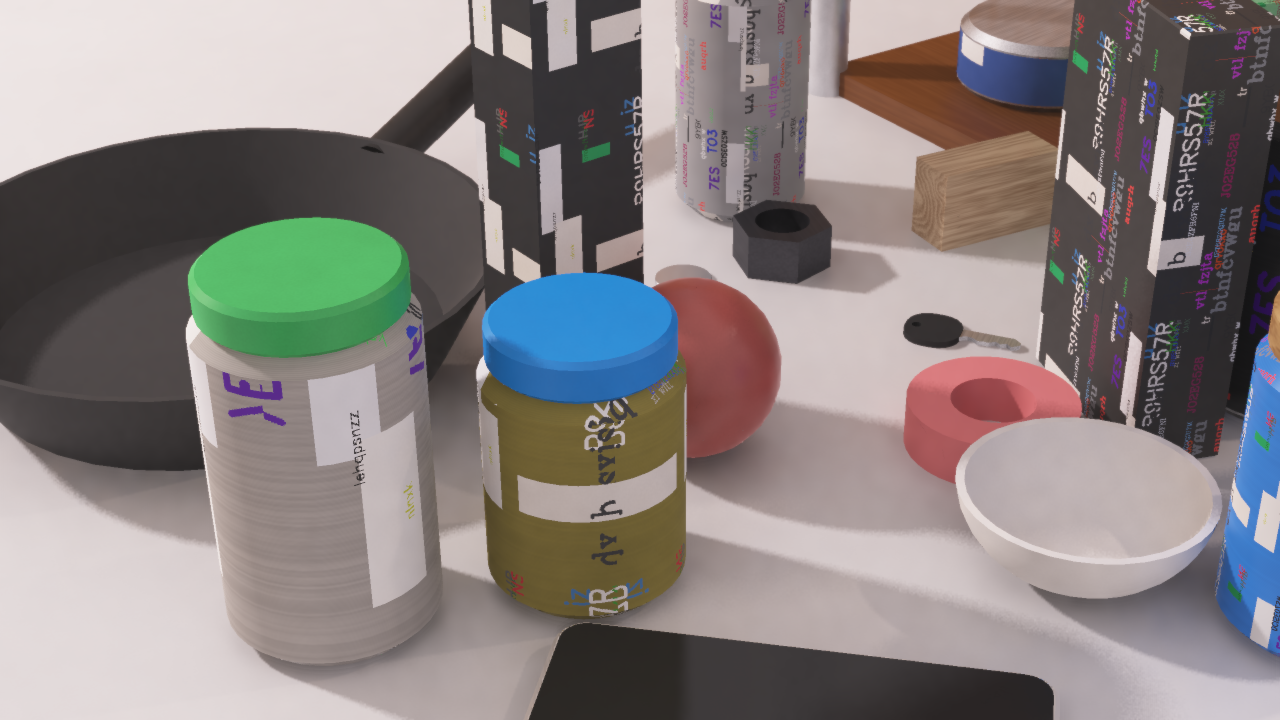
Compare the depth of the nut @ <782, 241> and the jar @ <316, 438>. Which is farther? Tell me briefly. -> My answer is the nut.
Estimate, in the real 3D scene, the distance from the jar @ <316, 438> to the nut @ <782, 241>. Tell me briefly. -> Around 31.5 cm, point to point.
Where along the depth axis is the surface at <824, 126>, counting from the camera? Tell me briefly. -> Maybe 98.9 cm.
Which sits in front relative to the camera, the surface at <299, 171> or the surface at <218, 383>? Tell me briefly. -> It's the surface at <218, 383>.
